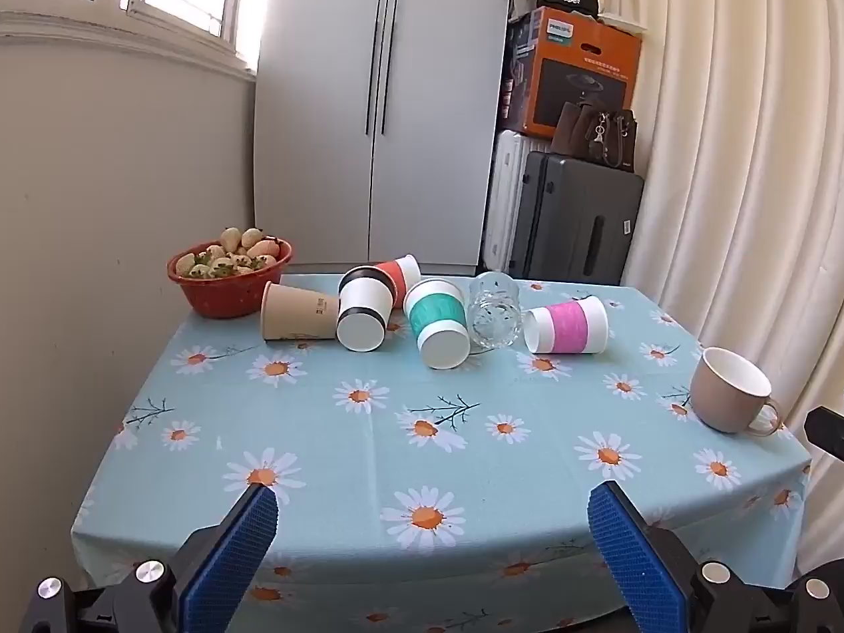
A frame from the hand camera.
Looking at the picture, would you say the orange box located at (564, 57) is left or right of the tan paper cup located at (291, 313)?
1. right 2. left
1. right
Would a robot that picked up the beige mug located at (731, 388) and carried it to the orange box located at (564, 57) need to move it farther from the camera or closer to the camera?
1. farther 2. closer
1. farther
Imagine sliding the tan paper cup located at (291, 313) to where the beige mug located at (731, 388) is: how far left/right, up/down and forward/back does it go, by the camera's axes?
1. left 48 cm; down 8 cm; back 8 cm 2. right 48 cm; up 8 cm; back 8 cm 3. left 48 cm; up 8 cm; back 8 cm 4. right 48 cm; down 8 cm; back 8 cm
4. right 48 cm; down 8 cm; back 8 cm
